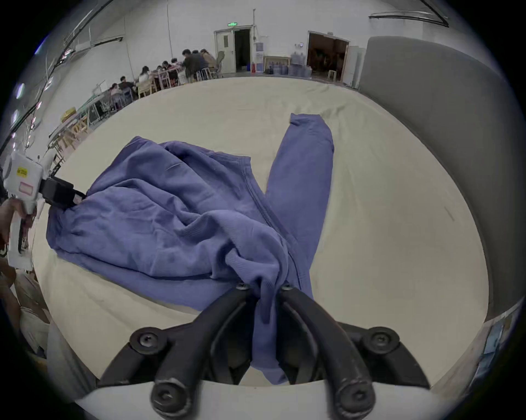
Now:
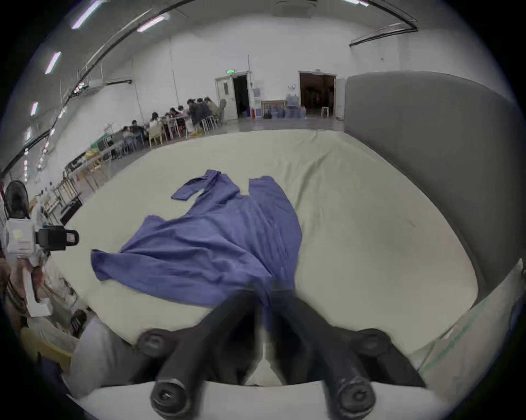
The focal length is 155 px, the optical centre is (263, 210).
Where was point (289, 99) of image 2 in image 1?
[294, 57]
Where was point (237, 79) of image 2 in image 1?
[238, 33]
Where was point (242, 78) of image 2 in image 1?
[245, 32]
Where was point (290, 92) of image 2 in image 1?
[297, 50]
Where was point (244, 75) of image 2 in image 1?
[247, 29]
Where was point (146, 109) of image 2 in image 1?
[137, 65]
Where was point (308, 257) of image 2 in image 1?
[338, 257]
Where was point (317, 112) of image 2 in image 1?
[323, 75]
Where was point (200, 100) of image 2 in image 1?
[195, 52]
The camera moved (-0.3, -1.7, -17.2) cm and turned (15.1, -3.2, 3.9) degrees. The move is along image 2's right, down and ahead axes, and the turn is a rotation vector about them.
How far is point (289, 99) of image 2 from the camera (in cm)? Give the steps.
Match in image 1: (294, 57)
Lens distortion: too large to triangulate
Depth by eye ~ 524.2 cm
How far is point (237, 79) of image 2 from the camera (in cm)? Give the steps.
Match in image 1: (238, 33)
Lens distortion: too large to triangulate
Depth by eye ~ 509.3 cm
